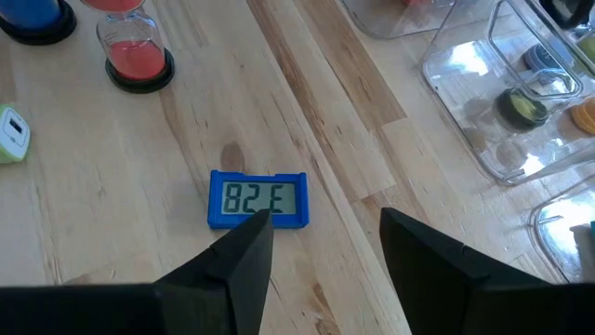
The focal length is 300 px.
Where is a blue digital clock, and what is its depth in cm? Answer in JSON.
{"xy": [258, 201], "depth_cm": 19.1}
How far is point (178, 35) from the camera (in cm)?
24.5
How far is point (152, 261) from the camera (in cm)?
17.6
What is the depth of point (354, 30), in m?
0.29
